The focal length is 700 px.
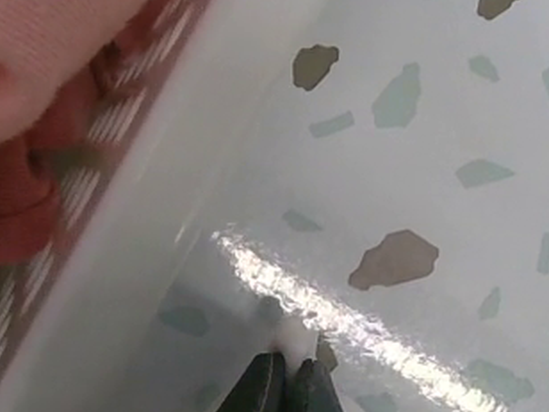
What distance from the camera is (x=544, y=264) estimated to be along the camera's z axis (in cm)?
17.0

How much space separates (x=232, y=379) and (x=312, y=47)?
7.7 centimetres

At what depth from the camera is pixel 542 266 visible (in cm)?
17.0

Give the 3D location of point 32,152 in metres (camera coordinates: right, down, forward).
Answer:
(-0.037, -0.008, 0.111)

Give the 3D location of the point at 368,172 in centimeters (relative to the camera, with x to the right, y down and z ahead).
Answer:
(2.2, -0.8, 16.2)

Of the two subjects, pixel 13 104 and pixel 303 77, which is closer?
pixel 13 104

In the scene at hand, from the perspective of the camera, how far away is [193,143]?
0.069 metres

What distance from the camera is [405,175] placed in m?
0.164

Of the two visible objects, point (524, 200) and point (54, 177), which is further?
point (524, 200)

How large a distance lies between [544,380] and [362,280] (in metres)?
0.056

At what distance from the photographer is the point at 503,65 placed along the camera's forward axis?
168 mm

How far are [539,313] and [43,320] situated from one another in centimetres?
13.7

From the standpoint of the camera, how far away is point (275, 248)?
15.9 cm

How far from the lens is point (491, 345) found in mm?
168

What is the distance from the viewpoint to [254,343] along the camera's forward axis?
158 millimetres

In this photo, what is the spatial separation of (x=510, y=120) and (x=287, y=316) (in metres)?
0.072

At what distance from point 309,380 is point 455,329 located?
0.190 feet

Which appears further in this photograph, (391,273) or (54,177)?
(391,273)

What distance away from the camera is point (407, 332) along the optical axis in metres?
0.164

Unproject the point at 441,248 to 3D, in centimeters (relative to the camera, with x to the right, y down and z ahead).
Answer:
(4.0, 1.0, 16.5)

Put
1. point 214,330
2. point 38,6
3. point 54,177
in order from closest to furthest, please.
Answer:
1. point 38,6
2. point 54,177
3. point 214,330

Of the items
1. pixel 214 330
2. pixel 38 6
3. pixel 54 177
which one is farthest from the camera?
pixel 214 330

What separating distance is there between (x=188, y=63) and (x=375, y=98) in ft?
0.325
